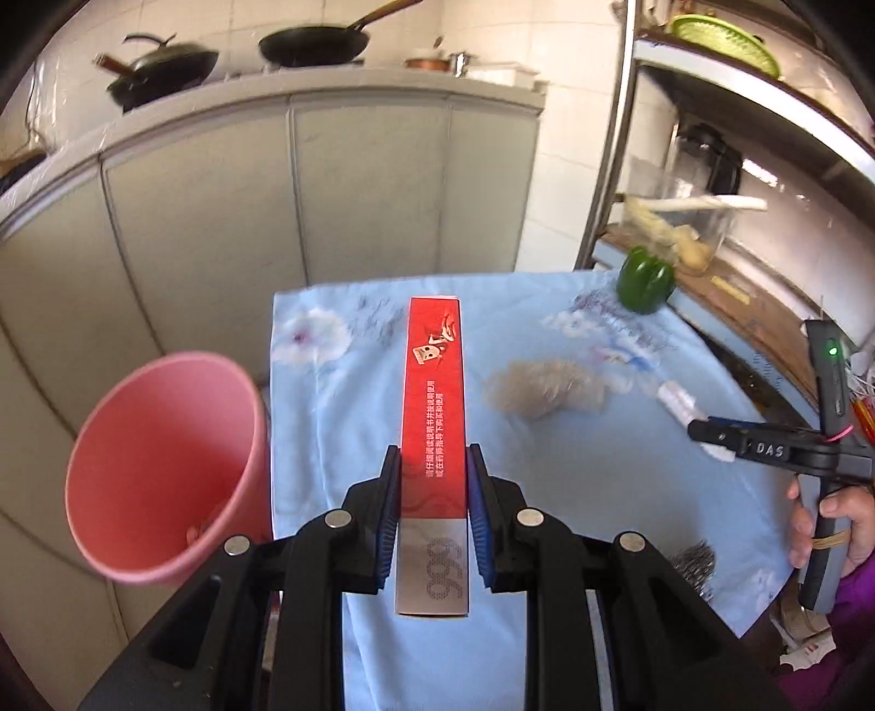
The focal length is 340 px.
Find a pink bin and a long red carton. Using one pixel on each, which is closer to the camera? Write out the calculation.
Pink bin: at (168, 460), depth ≈ 29.1 cm
Long red carton: at (432, 529), depth ≈ 9.7 cm
Compare the depths: 9.7 < 29.1
Closer to the camera: long red carton
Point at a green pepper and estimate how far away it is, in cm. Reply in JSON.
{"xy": [645, 282], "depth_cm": 35.4}
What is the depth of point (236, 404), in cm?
27.5
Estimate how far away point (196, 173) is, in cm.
43.1
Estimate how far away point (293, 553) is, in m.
0.063
